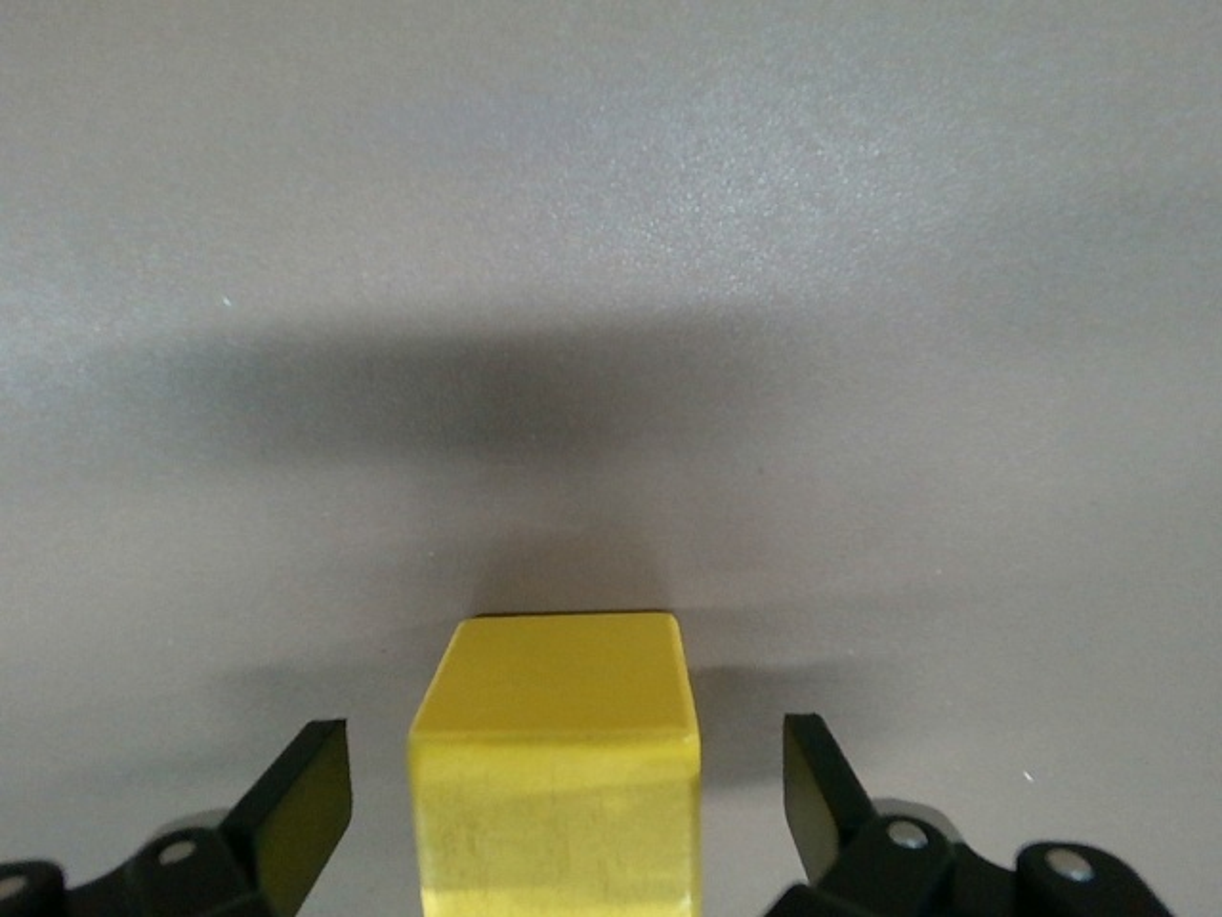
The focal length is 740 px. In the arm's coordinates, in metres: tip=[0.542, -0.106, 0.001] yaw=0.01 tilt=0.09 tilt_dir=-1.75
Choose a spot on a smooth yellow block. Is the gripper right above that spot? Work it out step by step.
Smooth yellow block: at (554, 744)
Spot straight below the gripper: (567, 730)
Offset right in the image ~ 0.001 m
Offset up in the image ~ 0.022 m
Image right, in the arm's axes = (cos(yaw), sin(yaw)) = (cos(0.01), sin(0.01)) = (1.000, 0.010)
Image up, in the arm's axes = (-sin(yaw), cos(yaw)) = (-0.010, 1.000)
Move = offset right * image right + offset up * image up = 0.001 * (1.000, 0.010) + 0.022 * (-0.010, 1.000) = (0.001, 0.022) m
New position = tip + move = (0.542, -0.106) + (0.001, 0.022) = (0.543, -0.084) m
Length of the move = sqrt(0.001**2 + 0.022**2) = 0.022 m
Lined up (within 0.02 m)? 0.022 >= 0.02, so no
